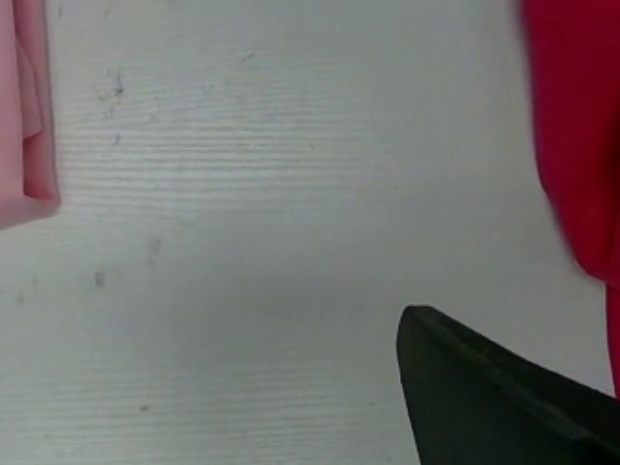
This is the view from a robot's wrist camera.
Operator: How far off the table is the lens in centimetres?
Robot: The camera is at 33 centimeters.
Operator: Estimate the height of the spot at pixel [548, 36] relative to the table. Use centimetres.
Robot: Its height is 2 centimeters.
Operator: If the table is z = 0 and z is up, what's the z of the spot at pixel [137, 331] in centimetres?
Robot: Its height is 0 centimeters.
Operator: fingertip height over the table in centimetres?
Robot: The drop is 18 centimeters.
